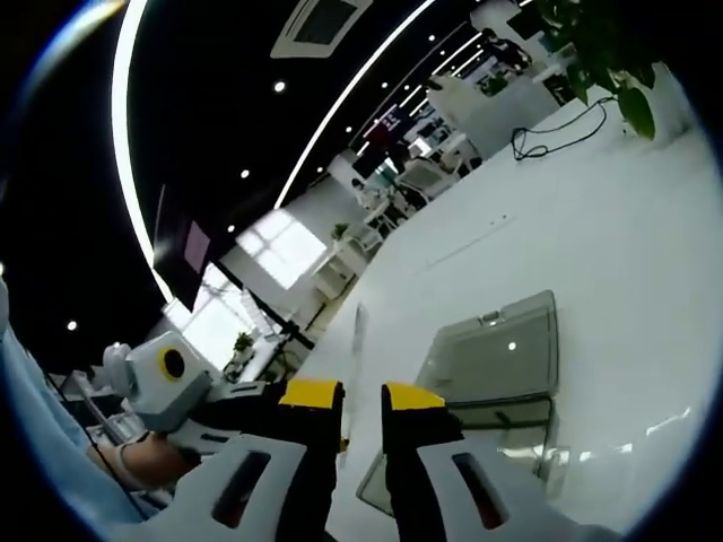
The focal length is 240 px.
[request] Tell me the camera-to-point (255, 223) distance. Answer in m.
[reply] Depth: 5.022 metres.
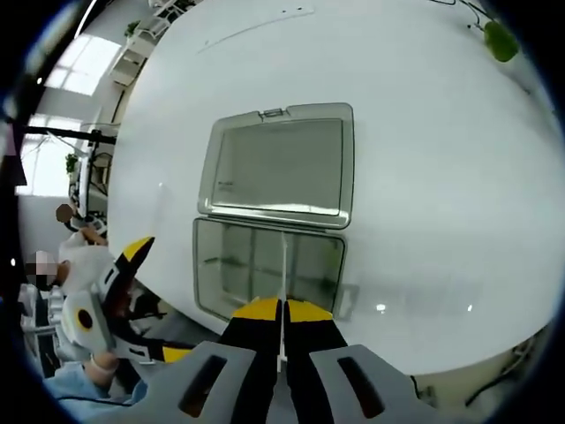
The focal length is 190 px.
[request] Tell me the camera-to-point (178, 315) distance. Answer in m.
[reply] Depth: 0.286 metres.
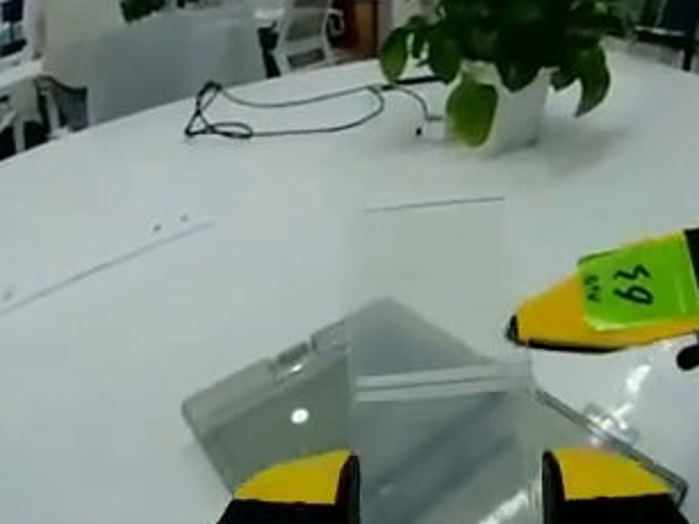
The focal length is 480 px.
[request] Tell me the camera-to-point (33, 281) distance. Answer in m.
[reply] Depth: 0.440 metres.
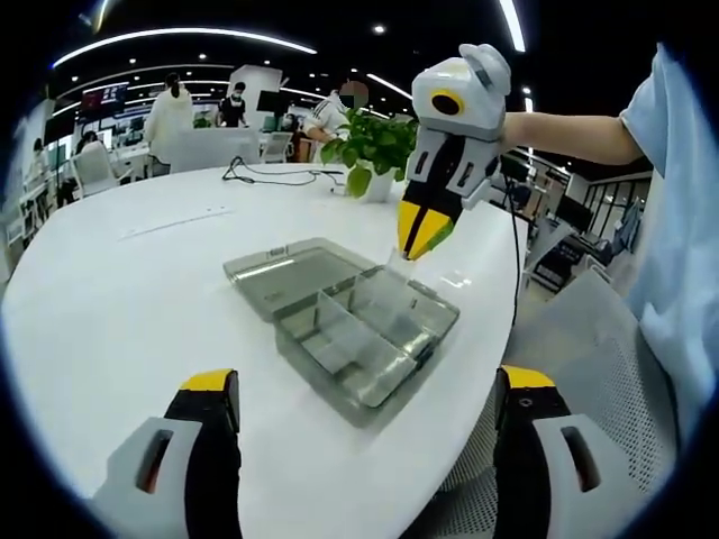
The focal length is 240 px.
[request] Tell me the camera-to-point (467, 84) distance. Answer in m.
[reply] Depth: 0.117 metres.
